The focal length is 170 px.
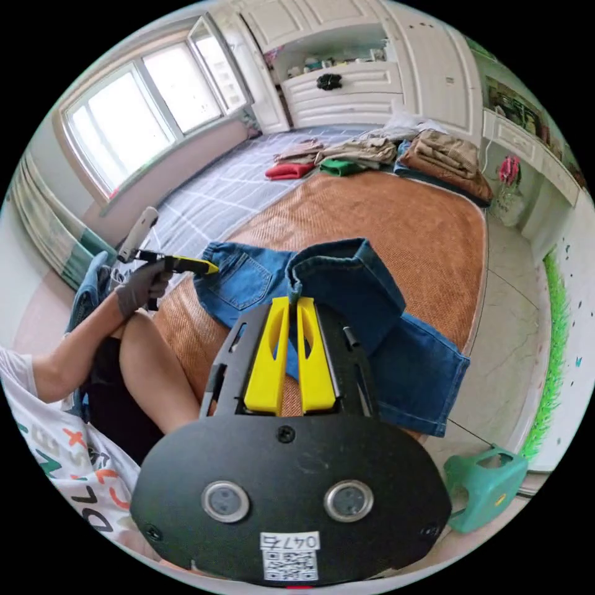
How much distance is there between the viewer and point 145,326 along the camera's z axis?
30.1 cm

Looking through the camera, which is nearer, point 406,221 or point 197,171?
point 406,221

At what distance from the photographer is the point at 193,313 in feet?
1.307

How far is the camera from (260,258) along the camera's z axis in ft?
1.300

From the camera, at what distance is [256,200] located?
25.35 inches

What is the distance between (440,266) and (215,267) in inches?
20.56

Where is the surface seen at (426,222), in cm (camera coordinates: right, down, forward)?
(34.5, -21.0, 36.8)

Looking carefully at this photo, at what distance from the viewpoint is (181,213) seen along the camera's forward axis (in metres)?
0.861

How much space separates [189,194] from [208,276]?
1195mm

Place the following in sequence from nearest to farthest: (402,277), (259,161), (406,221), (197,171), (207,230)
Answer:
(402,277) → (406,221) → (207,230) → (259,161) → (197,171)

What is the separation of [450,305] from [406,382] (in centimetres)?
17.1

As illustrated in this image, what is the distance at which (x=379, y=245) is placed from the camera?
36.4cm

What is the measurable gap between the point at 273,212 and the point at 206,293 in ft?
1.178

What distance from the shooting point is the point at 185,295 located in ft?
1.455

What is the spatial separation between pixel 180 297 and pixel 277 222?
37.5 centimetres

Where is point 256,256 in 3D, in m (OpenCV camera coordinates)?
(-0.103, -0.105, 0.402)

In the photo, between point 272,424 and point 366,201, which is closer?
point 272,424

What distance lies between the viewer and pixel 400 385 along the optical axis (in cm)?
21.7

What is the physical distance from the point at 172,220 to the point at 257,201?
2.184 ft

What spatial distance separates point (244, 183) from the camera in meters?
0.802

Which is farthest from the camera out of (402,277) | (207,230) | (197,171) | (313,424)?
(197,171)

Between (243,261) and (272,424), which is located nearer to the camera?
(272,424)

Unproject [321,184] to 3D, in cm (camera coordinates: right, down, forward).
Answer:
(8.9, -44.5, 57.6)
